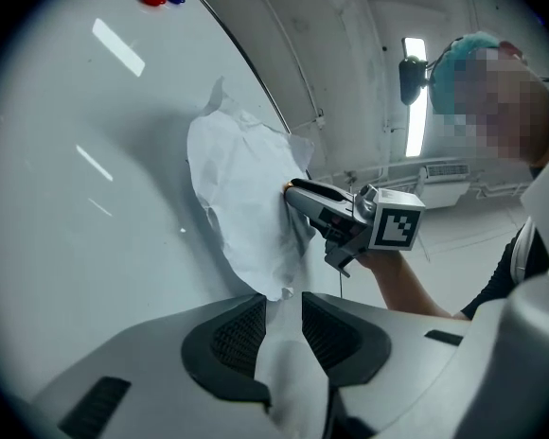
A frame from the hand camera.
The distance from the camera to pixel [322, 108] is 141cm.
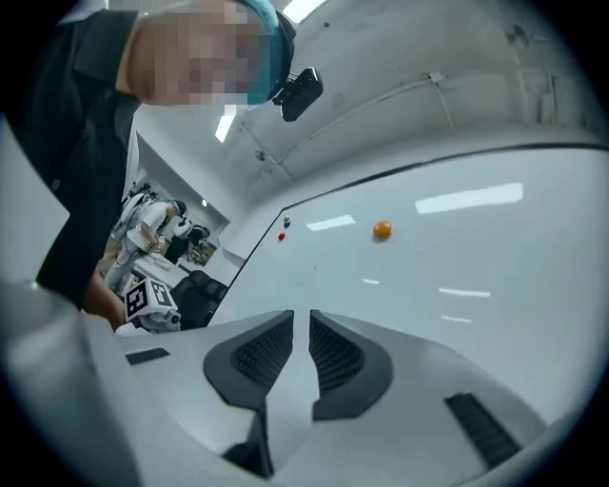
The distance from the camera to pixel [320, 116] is 154cm.
